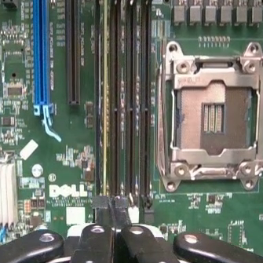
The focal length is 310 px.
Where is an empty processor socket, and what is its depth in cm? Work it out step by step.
Position in the image: (213, 114)
Opposite edges: (211, 179), (212, 56)
Apparent size = sqrt((212 - 211)^2 + (179 - 56)^2) = 123 px
Actual size ≈ 8.4 cm
Distance = focal length * actual size / apparent size = 310 * 8.4 / 123 = 21.2 cm
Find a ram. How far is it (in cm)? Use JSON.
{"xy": [106, 83], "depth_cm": 20.8}
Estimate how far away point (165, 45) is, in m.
0.207
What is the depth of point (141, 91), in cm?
20.9
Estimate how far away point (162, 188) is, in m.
0.217
